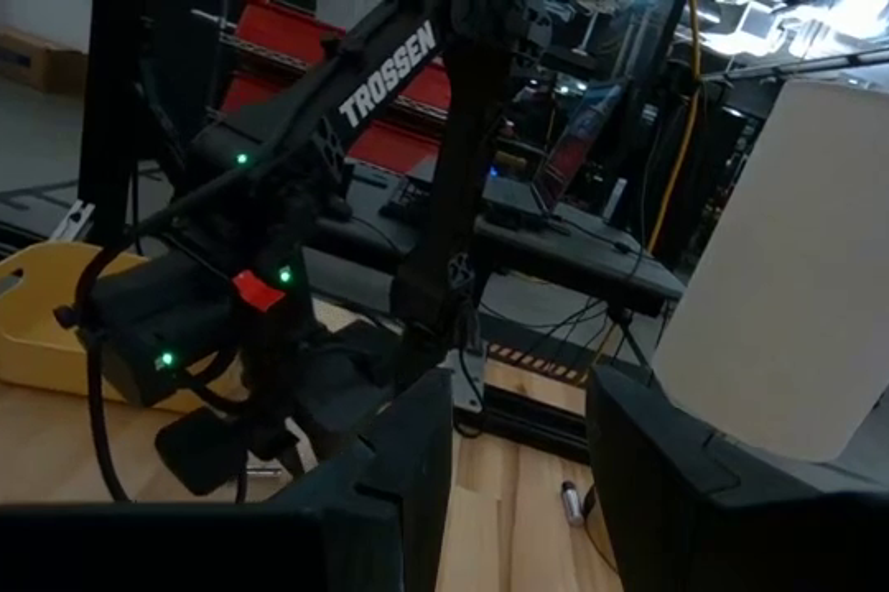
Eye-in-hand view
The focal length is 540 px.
(1) What's the straight-line gap from fingertip to the yellow bin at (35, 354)? Tell me briefly.
Solution: 449 millimeters.
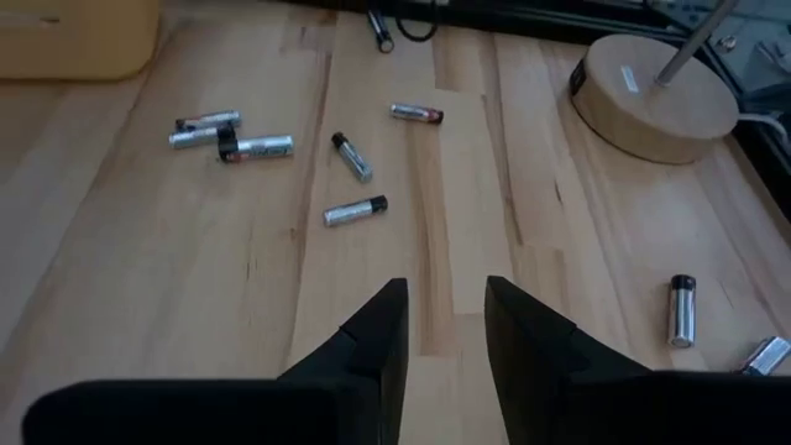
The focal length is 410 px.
(2) What's the straight-line gap from fingertip to the silvery battery at (773, 350)? Tell me briefly.
Solution: 271 millimeters.
